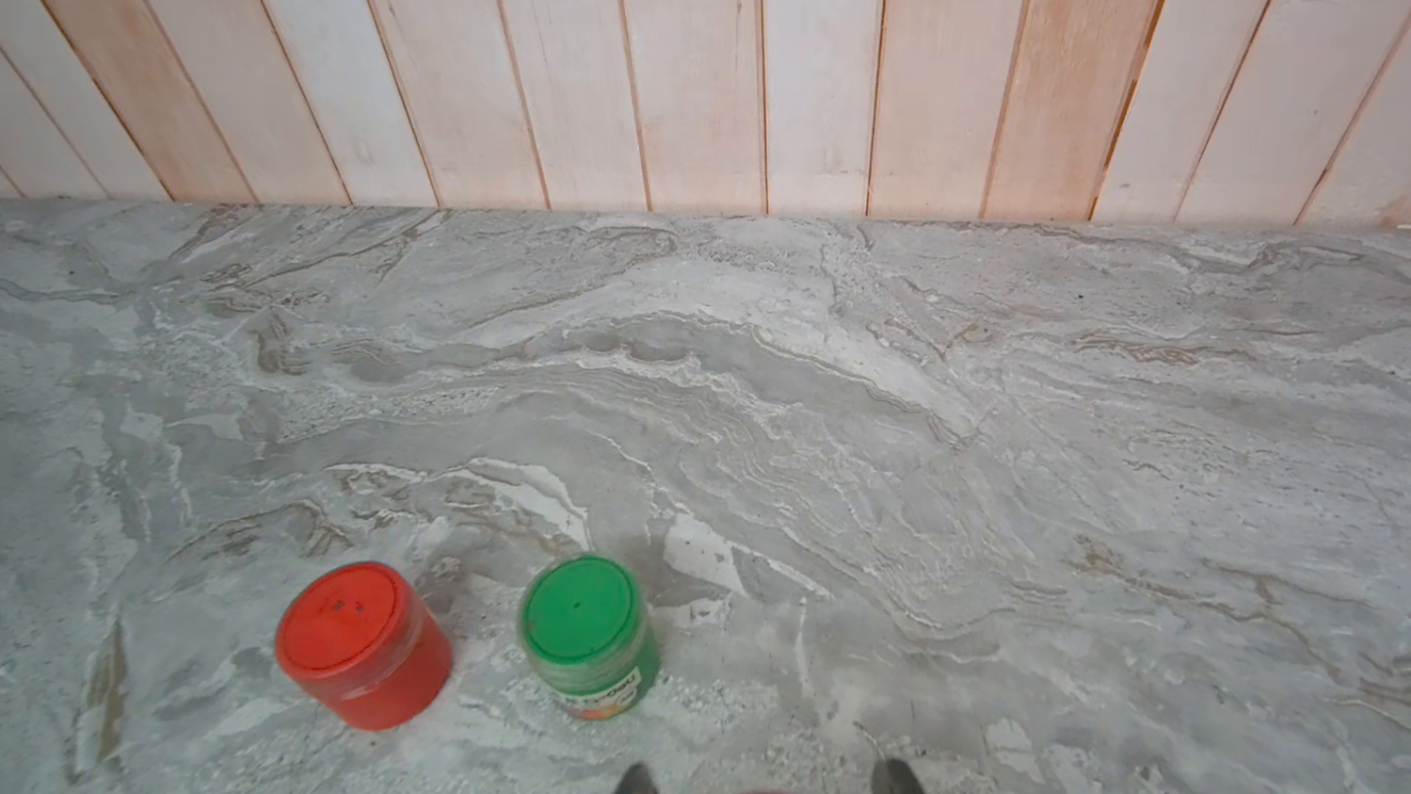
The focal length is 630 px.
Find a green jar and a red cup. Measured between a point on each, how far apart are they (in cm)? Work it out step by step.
Green jar: pixel (585, 623), depth ≈ 16.9 cm
Red cup: pixel (359, 639), depth ≈ 16.9 cm
Difference in the image plane ≈ 6.0 cm
Depth difference = 16.9 − 16.9 = 0.0 cm
Distance = √(difference in the image plane² + depth difference²) = √(6.0² + 0.0²) = 6.0 cm
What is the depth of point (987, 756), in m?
0.175
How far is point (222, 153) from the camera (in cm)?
42.3
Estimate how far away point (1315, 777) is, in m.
0.169
